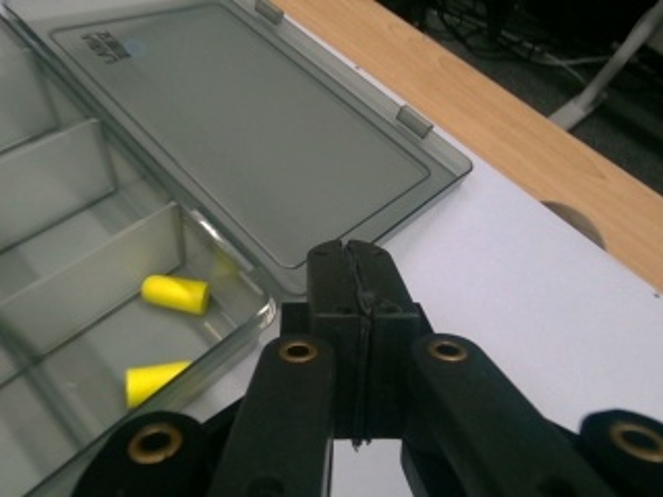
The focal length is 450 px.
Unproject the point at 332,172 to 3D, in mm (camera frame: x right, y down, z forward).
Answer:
(0, -37, 220)

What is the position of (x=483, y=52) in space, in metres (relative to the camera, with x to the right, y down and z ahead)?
(0.519, -0.671, 1.567)

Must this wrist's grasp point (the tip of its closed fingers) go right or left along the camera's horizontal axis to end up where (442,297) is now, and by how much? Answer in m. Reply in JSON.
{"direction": "right", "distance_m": 0.046}

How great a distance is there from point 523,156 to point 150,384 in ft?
0.837

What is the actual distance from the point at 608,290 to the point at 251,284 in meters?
0.179

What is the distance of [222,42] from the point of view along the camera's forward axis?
0.831 ft

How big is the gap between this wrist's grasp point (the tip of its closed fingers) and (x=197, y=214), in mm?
59

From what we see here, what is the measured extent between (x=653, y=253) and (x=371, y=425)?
10.36 inches

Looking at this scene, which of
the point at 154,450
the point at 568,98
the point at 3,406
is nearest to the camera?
the point at 154,450

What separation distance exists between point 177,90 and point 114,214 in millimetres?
77

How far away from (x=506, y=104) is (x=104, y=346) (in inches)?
11.47

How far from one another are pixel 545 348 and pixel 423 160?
4.18 inches

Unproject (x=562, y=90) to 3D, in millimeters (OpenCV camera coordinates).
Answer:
(768, -530, 1541)

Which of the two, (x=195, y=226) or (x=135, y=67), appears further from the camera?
(x=135, y=67)

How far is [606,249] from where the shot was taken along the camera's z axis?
0.866ft

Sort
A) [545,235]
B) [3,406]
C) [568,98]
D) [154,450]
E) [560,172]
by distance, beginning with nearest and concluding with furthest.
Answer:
[154,450] < [3,406] < [545,235] < [560,172] < [568,98]

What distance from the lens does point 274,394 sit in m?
0.060

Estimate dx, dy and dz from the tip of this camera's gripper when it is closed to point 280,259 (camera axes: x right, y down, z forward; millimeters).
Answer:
(-24, -2, 76)

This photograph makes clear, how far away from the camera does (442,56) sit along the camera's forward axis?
334 mm

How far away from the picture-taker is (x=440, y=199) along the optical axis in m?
0.230

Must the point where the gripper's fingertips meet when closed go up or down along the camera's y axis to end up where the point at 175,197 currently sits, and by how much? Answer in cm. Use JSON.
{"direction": "up", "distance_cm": 2.3}

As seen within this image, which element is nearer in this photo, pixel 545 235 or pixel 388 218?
pixel 388 218

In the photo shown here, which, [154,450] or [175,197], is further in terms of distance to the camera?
[175,197]

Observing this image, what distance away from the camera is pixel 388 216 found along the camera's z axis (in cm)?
21.2

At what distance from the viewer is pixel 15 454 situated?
13.5 centimetres

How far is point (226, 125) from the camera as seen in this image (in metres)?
0.221

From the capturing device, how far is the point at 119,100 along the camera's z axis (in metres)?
0.212
